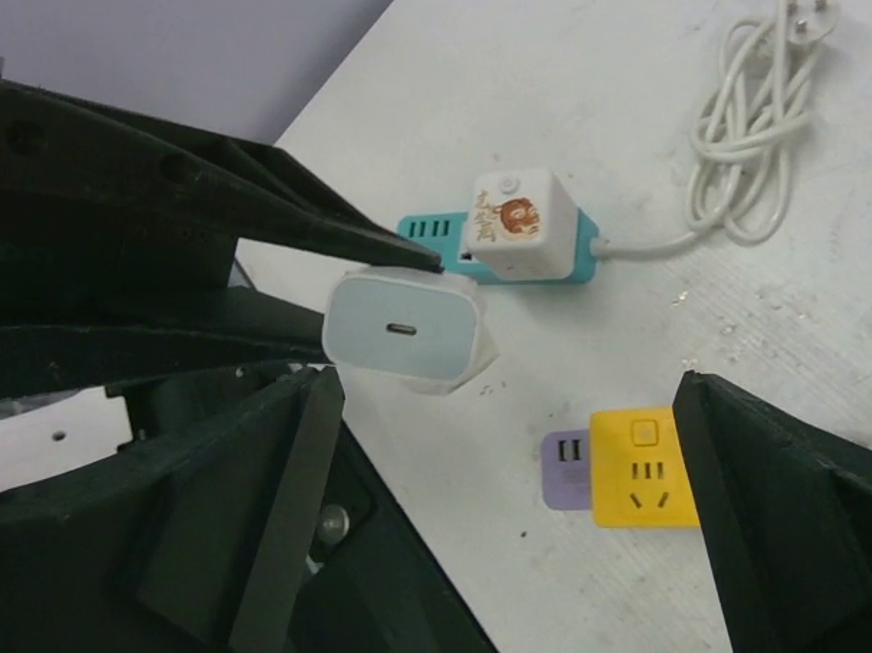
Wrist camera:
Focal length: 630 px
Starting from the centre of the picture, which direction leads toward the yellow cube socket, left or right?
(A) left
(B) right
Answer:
B
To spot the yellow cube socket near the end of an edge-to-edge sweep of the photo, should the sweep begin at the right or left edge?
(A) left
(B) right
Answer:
A
